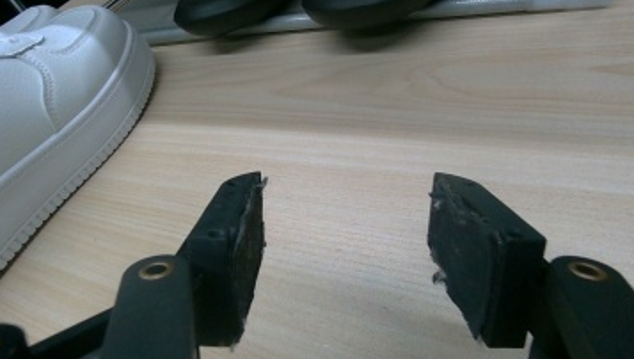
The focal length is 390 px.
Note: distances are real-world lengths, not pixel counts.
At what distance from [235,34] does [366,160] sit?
0.185m

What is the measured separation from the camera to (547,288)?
6.7 centimetres

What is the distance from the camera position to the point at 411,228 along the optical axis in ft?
0.464

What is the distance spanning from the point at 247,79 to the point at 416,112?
0.120m

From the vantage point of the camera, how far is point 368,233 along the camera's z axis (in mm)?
146

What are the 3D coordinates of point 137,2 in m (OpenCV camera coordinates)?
(-0.205, -0.202, 0.434)

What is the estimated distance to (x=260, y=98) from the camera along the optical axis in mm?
230

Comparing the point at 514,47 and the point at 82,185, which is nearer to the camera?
the point at 514,47

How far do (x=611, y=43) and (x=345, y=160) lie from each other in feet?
0.431

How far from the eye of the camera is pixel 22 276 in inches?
7.42

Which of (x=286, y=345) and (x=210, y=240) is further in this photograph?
(x=286, y=345)

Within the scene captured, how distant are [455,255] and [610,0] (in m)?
0.185

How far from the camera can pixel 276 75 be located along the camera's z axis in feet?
0.798

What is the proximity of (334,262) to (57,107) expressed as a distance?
0.182 meters

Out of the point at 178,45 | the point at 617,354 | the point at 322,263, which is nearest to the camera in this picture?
the point at 617,354

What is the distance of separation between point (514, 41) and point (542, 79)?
0.112 ft

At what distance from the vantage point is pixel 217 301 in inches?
2.85

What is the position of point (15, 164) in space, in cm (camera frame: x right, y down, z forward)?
(-15.4, -0.8, 19.4)

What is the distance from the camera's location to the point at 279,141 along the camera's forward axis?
19.8cm

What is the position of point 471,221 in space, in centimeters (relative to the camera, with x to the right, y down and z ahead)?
(3.1, 0.8, 7.8)

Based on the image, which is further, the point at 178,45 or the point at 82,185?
the point at 178,45

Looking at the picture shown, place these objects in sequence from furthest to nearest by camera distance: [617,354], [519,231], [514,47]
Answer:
[514,47] > [519,231] > [617,354]

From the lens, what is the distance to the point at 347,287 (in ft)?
0.440
